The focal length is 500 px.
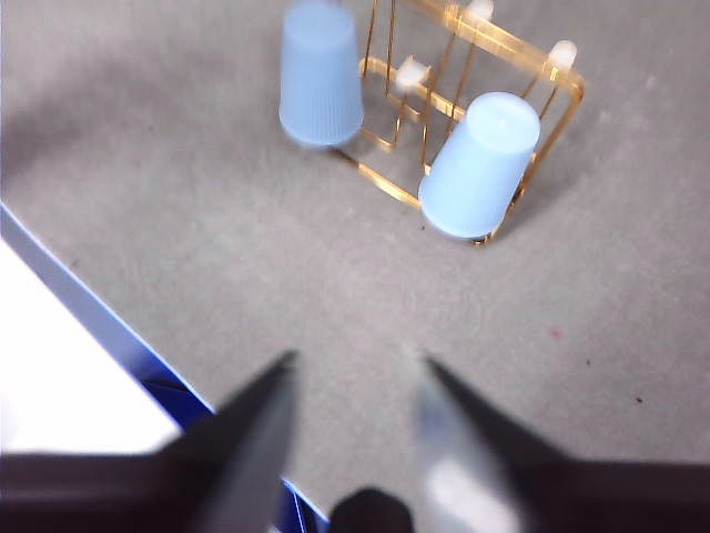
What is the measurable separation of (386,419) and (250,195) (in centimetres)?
25.2

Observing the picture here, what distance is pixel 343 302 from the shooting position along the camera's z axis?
1.526 ft

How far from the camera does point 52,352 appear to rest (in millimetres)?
436

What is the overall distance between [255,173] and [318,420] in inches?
9.89

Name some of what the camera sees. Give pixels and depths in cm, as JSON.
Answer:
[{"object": "rack", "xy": [383, 181], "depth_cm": 51.4}, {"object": "cups", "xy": [320, 76], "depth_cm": 39.9}]

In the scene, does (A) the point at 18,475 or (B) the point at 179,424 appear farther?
(B) the point at 179,424

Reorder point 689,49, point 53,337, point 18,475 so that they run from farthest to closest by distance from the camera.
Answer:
1. point 689,49
2. point 53,337
3. point 18,475

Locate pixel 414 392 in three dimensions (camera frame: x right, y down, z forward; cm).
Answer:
(4.5, 11.2, 43.9)

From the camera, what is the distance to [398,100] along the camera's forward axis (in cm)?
55.4

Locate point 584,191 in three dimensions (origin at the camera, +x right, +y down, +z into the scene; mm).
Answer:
(230, -77, 524)

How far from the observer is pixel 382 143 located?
0.533m

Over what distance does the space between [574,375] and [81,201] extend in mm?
489

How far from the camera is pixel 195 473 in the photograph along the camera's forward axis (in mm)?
63

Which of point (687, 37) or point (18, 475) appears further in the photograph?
point (687, 37)

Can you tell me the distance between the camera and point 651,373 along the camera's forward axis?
45.7 cm

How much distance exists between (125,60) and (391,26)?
11.56 inches

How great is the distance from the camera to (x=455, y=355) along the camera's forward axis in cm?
45.3

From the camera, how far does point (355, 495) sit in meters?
0.404
